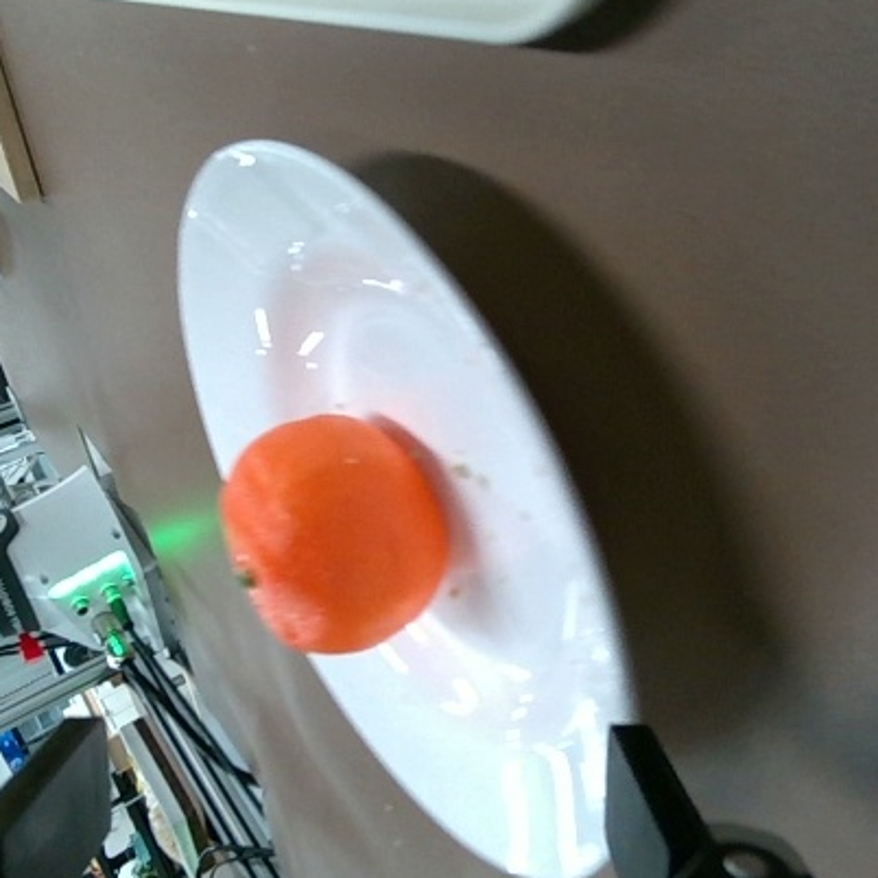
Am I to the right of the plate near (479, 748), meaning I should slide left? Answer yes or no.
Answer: No
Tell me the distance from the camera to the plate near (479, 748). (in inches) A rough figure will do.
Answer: 10 inches
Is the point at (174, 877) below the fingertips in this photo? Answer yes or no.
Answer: Yes
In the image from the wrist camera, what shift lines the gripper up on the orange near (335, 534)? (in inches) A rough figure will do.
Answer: Left by 0 inches / up by 1 inch
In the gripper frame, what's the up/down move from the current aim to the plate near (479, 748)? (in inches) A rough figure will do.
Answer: Down by 2 inches
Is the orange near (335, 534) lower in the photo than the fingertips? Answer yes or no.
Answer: No
